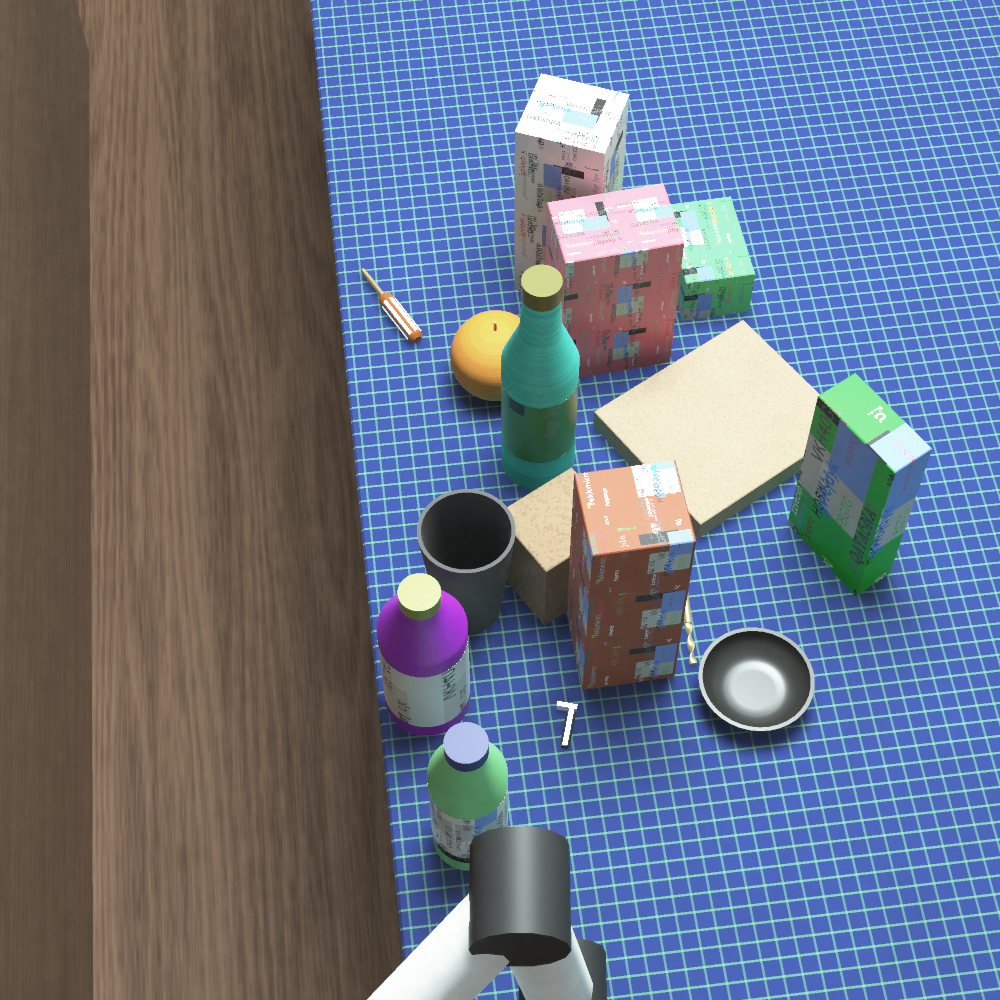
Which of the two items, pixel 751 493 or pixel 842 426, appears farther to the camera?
pixel 751 493

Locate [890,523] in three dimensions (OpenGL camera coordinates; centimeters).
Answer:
(29.1, -1.8, -138.2)

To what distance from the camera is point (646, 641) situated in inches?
53.66

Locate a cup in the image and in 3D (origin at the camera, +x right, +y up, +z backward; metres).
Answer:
(469,544), at (-0.024, -0.034, -1.429)

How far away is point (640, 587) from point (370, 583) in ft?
0.868

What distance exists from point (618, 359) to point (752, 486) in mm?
167

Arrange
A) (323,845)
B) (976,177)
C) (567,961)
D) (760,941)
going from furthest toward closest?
1. (323,845)
2. (976,177)
3. (760,941)
4. (567,961)

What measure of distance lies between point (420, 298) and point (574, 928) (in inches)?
22.95

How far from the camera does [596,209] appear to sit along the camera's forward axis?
147.0cm

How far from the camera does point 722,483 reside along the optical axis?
148.9 centimetres

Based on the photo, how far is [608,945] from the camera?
51.43 inches

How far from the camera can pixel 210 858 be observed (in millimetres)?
2136

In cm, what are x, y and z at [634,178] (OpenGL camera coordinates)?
(12.3, 29.4, -169.6)

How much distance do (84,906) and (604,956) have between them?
107.5 centimetres

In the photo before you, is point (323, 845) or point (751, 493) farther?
point (323, 845)

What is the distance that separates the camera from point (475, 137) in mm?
1724

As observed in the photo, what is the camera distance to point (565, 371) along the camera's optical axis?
1395mm

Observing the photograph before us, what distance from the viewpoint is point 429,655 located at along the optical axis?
1.297 metres
